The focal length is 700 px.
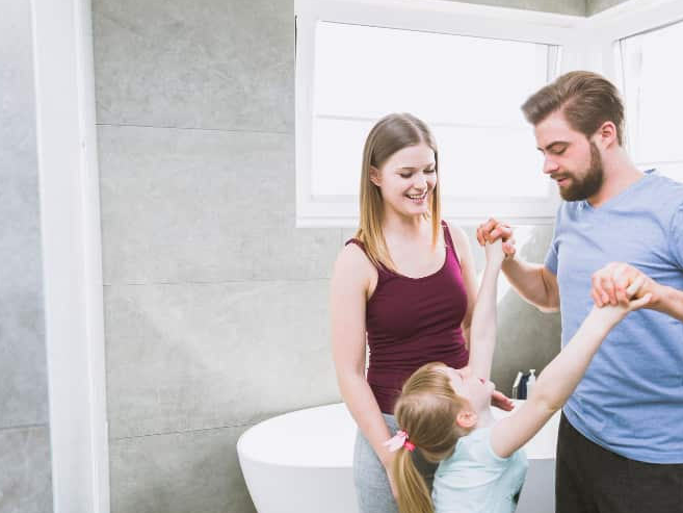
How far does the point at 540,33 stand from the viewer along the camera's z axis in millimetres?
3450

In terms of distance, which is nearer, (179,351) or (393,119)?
(393,119)

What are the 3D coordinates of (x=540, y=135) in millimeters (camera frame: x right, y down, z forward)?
(470, -286, 1638)

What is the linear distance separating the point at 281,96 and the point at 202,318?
3.18ft

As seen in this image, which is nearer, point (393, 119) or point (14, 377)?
point (14, 377)

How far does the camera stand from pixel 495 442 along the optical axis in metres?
1.49

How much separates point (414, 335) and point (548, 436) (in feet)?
5.48

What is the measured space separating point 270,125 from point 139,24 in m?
0.61

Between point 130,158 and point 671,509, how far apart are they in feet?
7.34

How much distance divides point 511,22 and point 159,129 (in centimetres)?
177

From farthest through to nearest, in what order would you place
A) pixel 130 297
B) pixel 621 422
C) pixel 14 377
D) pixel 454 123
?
pixel 454 123 → pixel 130 297 → pixel 621 422 → pixel 14 377

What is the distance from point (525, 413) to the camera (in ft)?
4.60

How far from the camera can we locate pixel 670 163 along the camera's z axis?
10.2 ft

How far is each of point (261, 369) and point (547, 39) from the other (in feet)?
6.97

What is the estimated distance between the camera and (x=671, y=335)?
147 centimetres

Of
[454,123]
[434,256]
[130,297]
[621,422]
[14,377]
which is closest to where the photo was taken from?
[14,377]

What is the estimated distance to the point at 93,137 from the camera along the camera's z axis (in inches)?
104

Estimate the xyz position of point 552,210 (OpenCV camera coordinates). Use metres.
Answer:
(1.08, -0.24, 3.53)

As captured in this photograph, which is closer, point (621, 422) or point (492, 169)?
point (621, 422)

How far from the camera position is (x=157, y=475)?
291 centimetres

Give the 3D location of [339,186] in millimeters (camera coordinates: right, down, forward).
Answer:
(-6, -320, 3259)

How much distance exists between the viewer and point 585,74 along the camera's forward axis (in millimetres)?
1595

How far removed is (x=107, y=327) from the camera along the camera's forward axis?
282 cm
